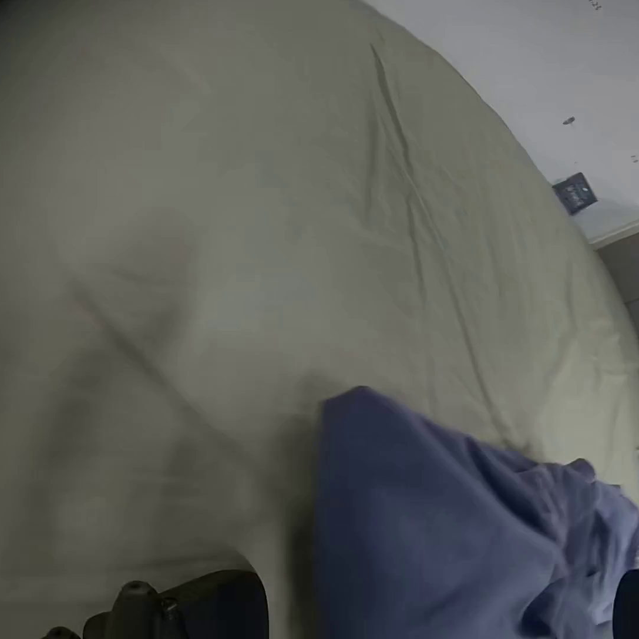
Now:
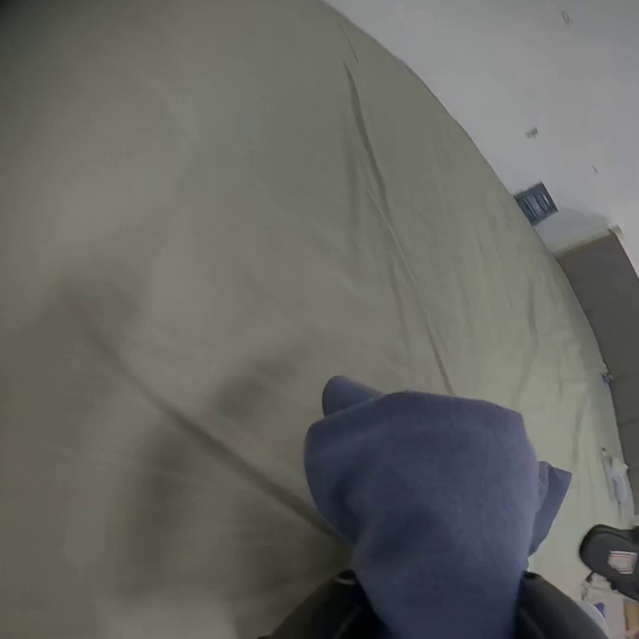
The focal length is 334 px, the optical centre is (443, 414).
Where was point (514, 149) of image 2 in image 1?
[549, 130]
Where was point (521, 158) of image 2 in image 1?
[560, 147]
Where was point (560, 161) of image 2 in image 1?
[597, 145]
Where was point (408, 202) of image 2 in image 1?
[415, 139]
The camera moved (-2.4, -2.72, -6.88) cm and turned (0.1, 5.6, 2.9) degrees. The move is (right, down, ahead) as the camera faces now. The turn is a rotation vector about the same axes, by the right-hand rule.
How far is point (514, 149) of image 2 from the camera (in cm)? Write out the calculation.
Match in image 1: (549, 130)
Lens distortion: too large to triangulate
Depth by eye ≈ 87.2 cm
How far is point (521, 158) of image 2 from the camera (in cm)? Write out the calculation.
Match in image 1: (560, 147)
Lens distortion: too large to triangulate
Depth by eye ≈ 90.7 cm
